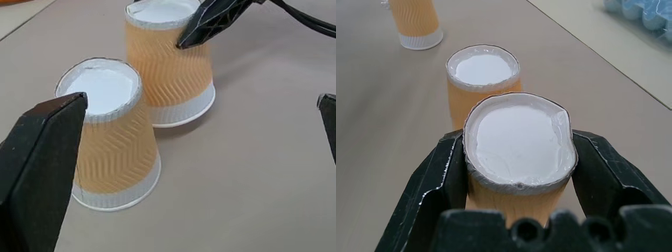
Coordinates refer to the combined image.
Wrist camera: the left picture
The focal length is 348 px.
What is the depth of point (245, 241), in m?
0.212
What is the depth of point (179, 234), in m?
0.216
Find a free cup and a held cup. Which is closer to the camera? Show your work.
Free cup: at (112, 135), depth: about 19.6 cm
Held cup: at (168, 69), depth: about 24.0 cm
Comparison: 19.6 < 24.0
Answer: free cup
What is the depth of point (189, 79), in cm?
25.0
